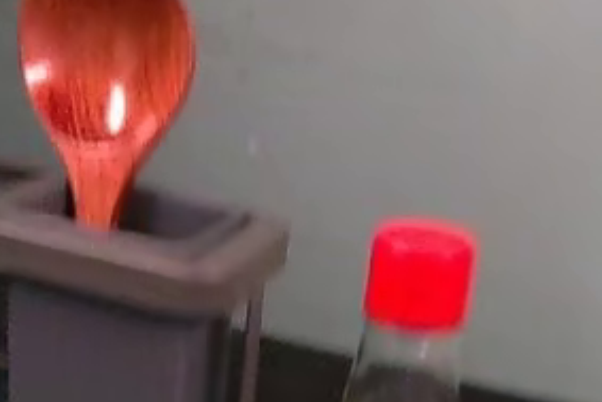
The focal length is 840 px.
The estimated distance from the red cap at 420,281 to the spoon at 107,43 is 13.1cm.
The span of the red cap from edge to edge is 2.7cm.
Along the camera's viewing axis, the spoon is 27.5cm out.
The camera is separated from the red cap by 22.2cm.
